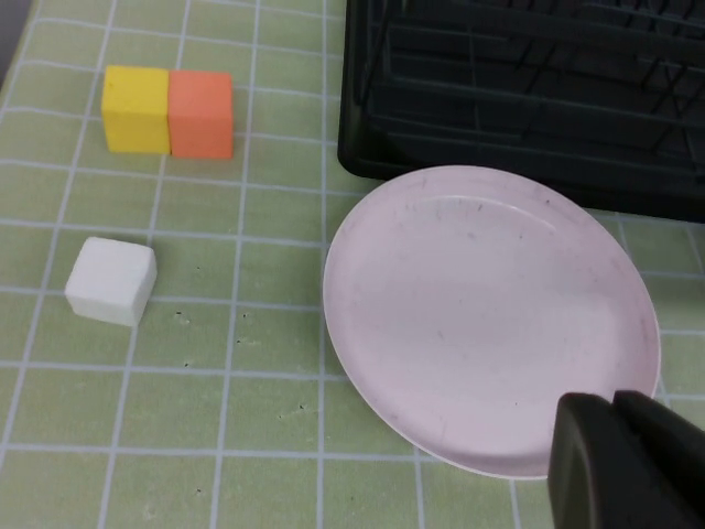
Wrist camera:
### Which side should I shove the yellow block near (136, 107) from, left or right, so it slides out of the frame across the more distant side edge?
Left

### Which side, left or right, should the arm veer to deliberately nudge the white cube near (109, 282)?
Left

